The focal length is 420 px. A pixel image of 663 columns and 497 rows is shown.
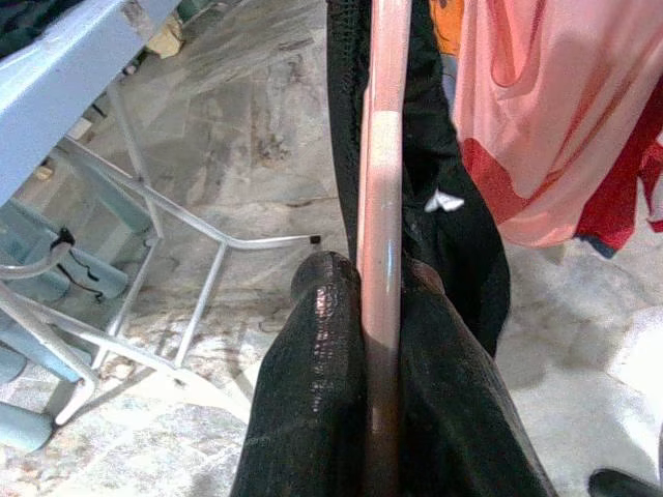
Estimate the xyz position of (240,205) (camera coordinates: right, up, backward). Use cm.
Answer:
(-28.8, 12.8, -128.2)

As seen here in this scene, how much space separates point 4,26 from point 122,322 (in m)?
0.790

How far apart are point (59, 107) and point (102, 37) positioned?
9.7cm

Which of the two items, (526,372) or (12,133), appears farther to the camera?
(526,372)

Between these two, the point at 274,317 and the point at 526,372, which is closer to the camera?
the point at 526,372

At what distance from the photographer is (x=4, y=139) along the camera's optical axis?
32.1 centimetres

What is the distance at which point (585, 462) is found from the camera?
0.688m

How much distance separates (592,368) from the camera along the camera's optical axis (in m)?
0.769

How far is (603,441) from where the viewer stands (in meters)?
0.698

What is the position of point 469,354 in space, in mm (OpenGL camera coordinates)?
(20, -16, -63)

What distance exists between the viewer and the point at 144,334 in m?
1.085

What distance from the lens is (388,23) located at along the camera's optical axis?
0.269 feet

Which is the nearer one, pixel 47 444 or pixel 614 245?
pixel 614 245

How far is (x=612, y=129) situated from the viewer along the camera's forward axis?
523 millimetres

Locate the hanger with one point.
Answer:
(378, 206)

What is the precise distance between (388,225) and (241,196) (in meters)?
1.275

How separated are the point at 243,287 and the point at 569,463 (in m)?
0.778

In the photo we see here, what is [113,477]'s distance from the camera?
2.896 ft
